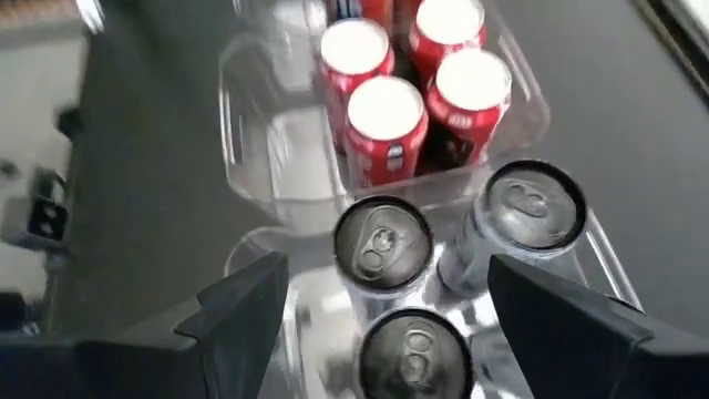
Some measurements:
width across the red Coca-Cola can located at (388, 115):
5.7 cm.
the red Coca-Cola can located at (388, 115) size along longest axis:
8.2 cm.
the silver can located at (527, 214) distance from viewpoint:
18.8 cm.
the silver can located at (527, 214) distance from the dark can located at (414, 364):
9.6 cm.
